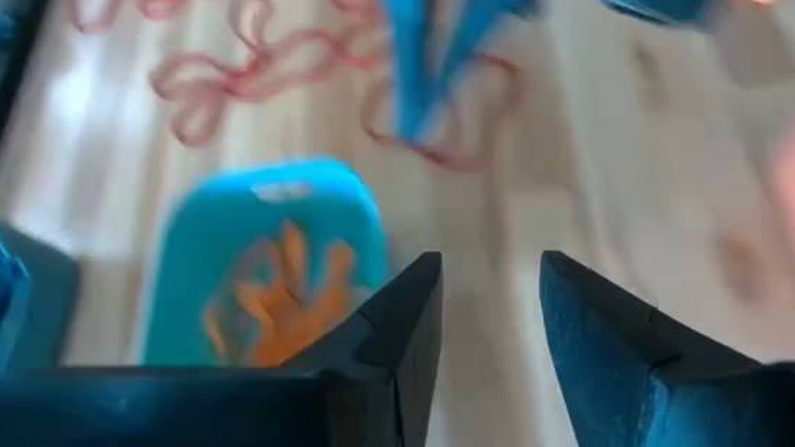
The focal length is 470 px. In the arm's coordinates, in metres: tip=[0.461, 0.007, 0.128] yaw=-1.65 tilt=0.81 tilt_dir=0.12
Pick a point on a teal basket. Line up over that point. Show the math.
Teal basket: at (312, 194)
Going straight down, the gripper lands at: (533, 347)
Gap right in the image ≈ -0.105 m
Gap up in the image ≈ 0.073 m
Image right, in the arm's axes = (cos(yaw), sin(yaw)) = (cos(-1.65), sin(-1.65)) = (-0.079, -0.997)
Image up, in the arm's axes = (-sin(yaw), cos(yaw)) = (0.997, -0.079)
Move = gap right * image right + gap up * image up = -0.105 * (-0.079, -0.997) + 0.073 * (0.997, -0.079) = (0.081, 0.099) m
Target = tip + move = (0.461, 0.007) + (0.081, 0.099) = (0.542, 0.106) m
Length of the move = sqrt(0.081^2 + 0.099^2) = 0.128 m
Lined up to begin with (within 0.02 m)? 0.128 >= 0.02, so no
